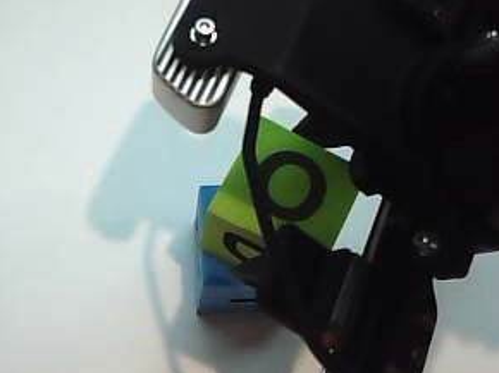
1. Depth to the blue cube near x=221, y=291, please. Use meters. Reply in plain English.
Somewhere near 0.360 m.
